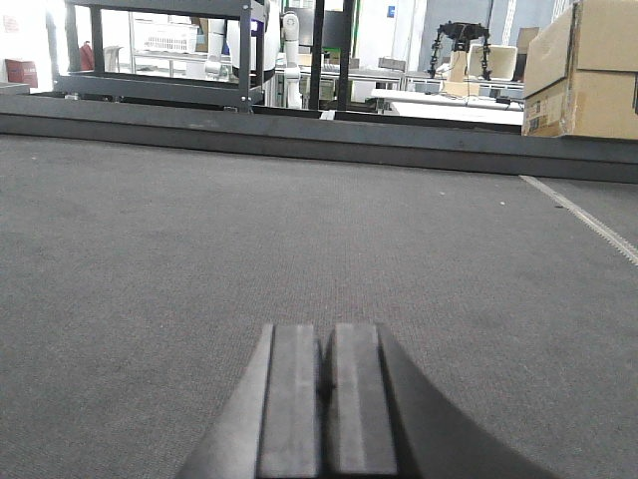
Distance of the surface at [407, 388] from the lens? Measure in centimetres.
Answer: Around 8.8 centimetres
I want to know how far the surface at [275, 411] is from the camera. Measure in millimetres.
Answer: Around 83 millimetres
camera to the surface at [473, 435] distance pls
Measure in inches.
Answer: Around 3.0 inches
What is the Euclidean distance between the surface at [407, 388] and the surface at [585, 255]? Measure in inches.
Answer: Around 23.3 inches
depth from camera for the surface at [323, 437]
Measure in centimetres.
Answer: Around 8.1 centimetres
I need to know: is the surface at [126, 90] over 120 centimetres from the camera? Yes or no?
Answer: Yes
